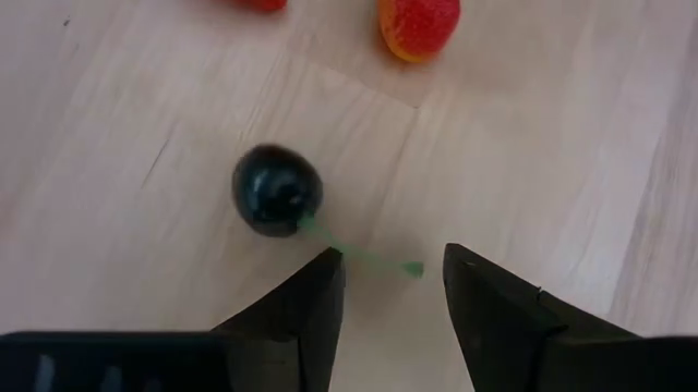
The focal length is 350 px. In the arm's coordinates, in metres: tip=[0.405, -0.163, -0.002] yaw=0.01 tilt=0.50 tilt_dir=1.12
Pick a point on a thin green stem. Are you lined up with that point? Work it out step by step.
Thin green stem: at (371, 259)
Going straight down, the gripper lands at: (384, 260)
Gap right in the picture ~ -0.005 m
Gap up in the picture ~ 0.000 m
Picture right, in the arm's axes = (cos(yaw), sin(yaw)) = (cos(0.01), sin(0.01)) = (1.000, 0.010)
Picture up, in the arm's axes = (-sin(yaw), cos(yaw)) = (-0.010, 1.000)
Move = gap right * picture right + gap up * picture up = -0.005 * (1.000, 0.010) + 0.000 * (-0.010, 1.000) = (-0.005, 0.000) m
New position = tip + move = (0.405, -0.163) + (-0.005, 0.000) = (0.400, -0.163) m
Distance to move = sqrt((-0.005)**2 + 0.000**2) = 0.005 m
Lined up (within 0.02 m)? 0.005 < 0.02, so yes
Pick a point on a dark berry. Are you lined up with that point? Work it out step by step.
Dark berry: at (277, 191)
Going straight down, the gripper lands at: (384, 260)
Gap right in the picture ~ -0.034 m
Gap up in the picture ~ 0.019 m
Picture right, in the arm's axes = (cos(yaw), sin(yaw)) = (cos(0.01), sin(0.01)) = (1.000, 0.010)
Picture up, in the arm's axes = (-sin(yaw), cos(yaw)) = (-0.010, 1.000)
Move = gap right * picture right + gap up * picture up = -0.034 * (1.000, 0.010) + 0.019 * (-0.010, 1.000) = (-0.034, 0.019) m
New position = tip + move = (0.405, -0.163) + (-0.034, 0.019) = (0.371, -0.144) m
Distance to move = sqrt((-0.034)**2 + 0.019**2) = 0.039 m
Lined up (within 0.02 m)? 0.039 >= 0.02, so no
